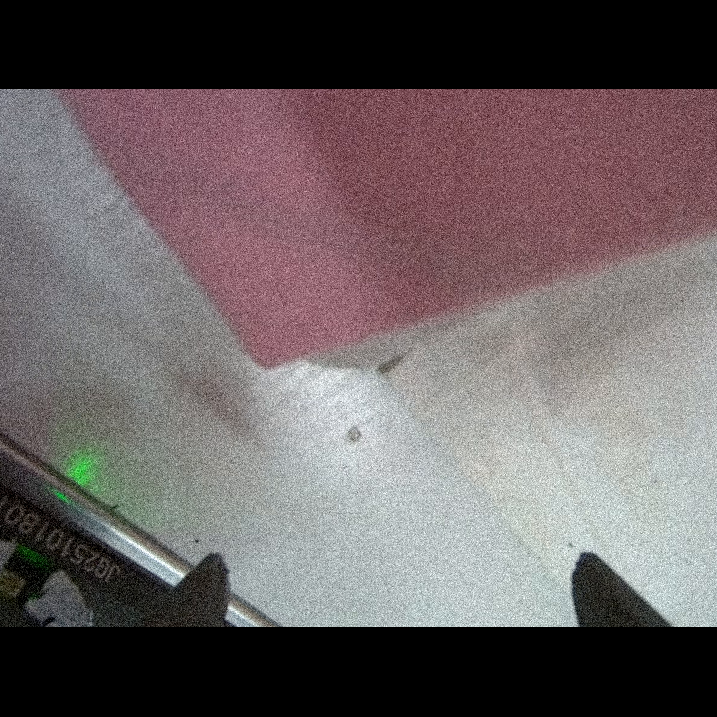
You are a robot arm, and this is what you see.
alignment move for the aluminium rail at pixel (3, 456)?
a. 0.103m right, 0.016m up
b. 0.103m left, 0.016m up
b
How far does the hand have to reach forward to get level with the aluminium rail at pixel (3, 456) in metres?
0.024m
